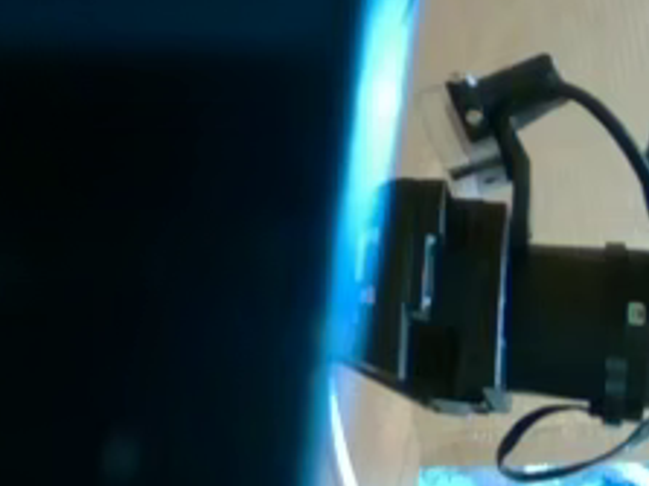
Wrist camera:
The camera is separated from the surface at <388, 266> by 33 centimeters.
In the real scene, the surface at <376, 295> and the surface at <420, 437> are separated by 77 centimeters, point to point.
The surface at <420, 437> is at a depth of 108 centimeters.
